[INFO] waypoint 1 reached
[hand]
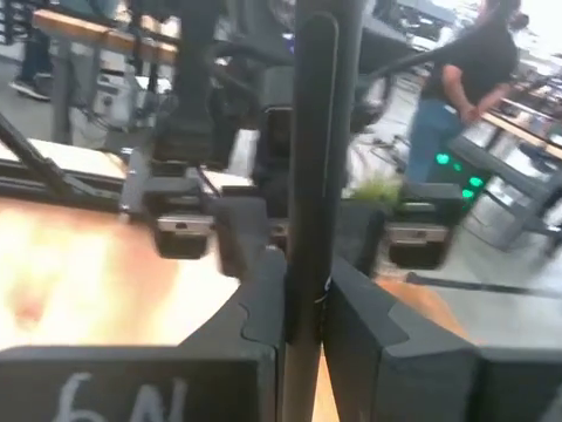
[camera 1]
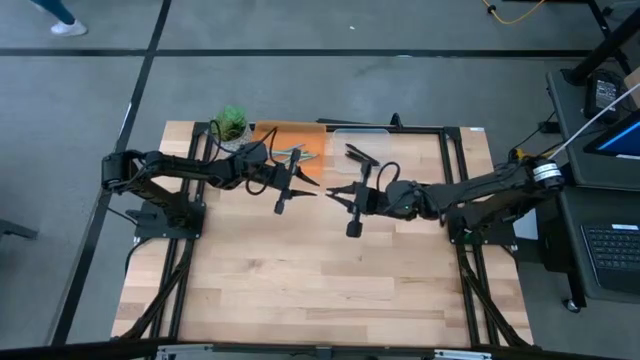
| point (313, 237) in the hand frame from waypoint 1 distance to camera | 81 millimetres |
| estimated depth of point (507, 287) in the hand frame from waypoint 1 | 2682 millimetres |
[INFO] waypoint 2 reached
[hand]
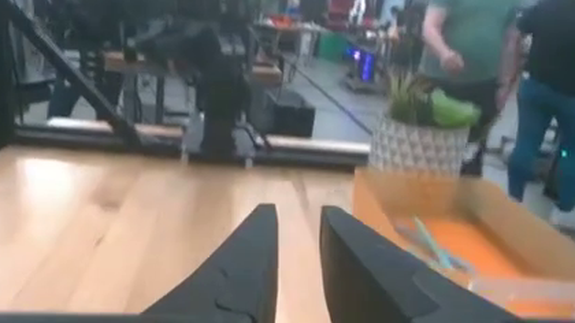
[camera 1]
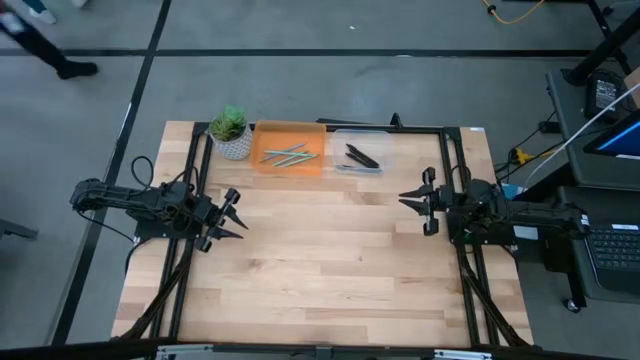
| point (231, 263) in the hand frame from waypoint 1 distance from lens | 227 millimetres |
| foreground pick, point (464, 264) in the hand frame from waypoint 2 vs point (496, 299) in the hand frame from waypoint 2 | Point (496, 299) in the hand frame from waypoint 2 |
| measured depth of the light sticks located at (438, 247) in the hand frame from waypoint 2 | 551 millimetres |
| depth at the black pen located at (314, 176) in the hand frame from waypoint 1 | 77 millimetres |
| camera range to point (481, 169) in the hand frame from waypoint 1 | 3192 millimetres |
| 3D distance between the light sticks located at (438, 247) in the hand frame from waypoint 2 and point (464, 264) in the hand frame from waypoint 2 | 35 millimetres |
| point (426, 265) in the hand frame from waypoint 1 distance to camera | 245 millimetres |
